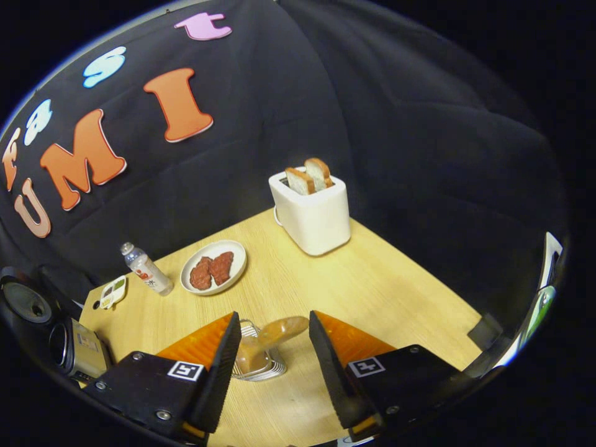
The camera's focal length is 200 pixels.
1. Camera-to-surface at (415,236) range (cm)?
66.2
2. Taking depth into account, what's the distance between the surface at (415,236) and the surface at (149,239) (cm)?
100.2
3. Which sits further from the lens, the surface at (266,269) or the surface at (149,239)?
surface at (149,239)
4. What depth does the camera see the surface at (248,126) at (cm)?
56.8
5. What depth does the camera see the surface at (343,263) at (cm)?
42.7
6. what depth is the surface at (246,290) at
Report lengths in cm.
41.7
